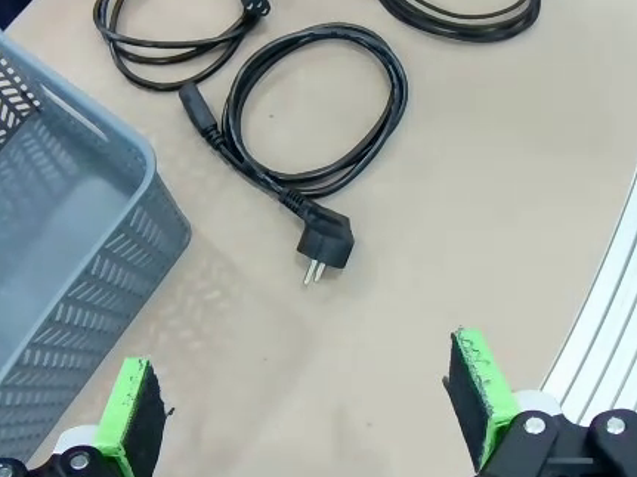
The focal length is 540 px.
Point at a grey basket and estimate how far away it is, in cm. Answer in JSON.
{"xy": [11, 226], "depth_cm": 40.6}
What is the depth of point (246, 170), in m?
0.404
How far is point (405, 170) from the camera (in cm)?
40.9
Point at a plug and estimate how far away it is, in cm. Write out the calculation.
Location: (325, 242)
Endpoints: (299, 244), (352, 235)
Apparent span = sqrt((352 - 299)^2 + (244 - 235)^2) = 54 px
Real span: about 3.6 cm
Depth = focal length * real span / apparent span = 540 * 3.6 / 54 = 36.0 cm
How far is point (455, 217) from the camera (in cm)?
39.5
